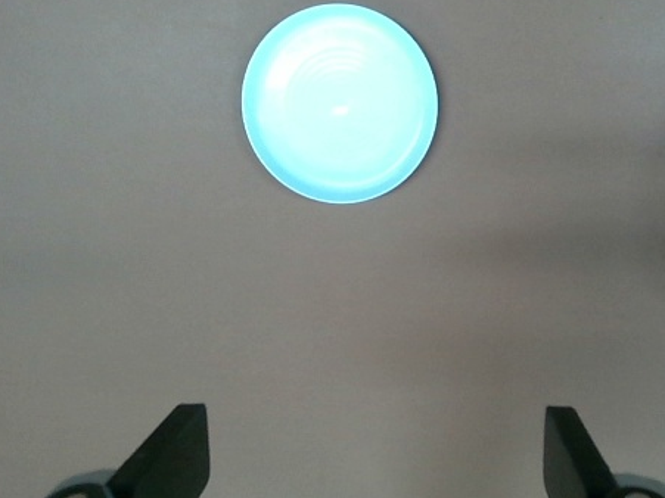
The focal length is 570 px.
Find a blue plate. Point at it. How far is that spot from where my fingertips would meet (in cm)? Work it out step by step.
Where the fingertips would meet: pixel (375, 438), depth ≈ 16.4 cm
Blue plate: pixel (339, 87), depth ≈ 54.9 cm
Forward = object depth - fingertip depth = 54.9 - 16.4 = 38.5 cm
Right of the fingertips ≈ -5.9 cm
Down from the fingertips ≈ -19.2 cm
Straight-line distance = sqrt(forward^2 + right^2 + down^2) = sqrt(38.5^2 + (-5.9)^2 + (-19.2)^2) = 43.4 cm
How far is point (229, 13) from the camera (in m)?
0.54
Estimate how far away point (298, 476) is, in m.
0.65
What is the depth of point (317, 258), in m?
0.59
